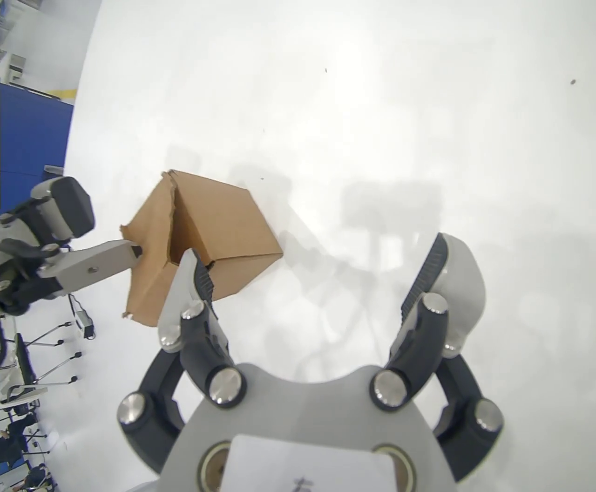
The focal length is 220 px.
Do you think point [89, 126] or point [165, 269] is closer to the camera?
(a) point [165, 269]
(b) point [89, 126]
a
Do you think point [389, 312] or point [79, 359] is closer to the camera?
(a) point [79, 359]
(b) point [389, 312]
b
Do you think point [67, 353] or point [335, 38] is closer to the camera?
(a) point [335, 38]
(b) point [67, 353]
a
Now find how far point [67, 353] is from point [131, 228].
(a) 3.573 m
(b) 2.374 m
a
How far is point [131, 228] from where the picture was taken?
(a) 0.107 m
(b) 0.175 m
b
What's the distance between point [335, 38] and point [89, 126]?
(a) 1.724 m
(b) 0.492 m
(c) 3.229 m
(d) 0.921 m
b
